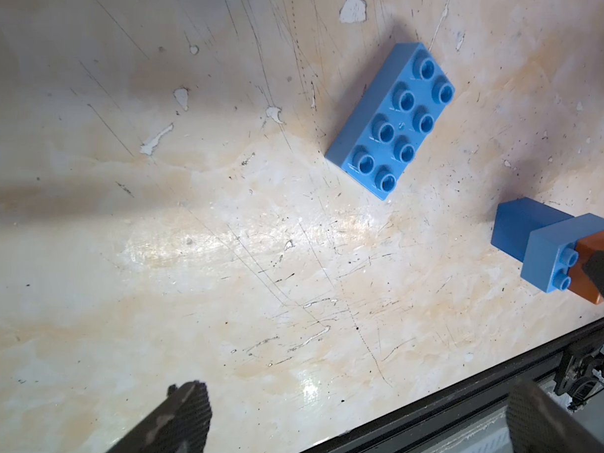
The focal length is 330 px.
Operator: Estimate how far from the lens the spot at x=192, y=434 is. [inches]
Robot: 3.8
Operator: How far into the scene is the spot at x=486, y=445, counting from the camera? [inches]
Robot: 13.9
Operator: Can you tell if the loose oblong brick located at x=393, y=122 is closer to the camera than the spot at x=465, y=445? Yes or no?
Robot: Yes.
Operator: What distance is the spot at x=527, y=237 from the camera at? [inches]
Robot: 8.0
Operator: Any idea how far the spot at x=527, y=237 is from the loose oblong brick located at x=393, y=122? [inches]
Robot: 5.3
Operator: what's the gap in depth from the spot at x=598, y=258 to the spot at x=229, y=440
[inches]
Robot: 2.0
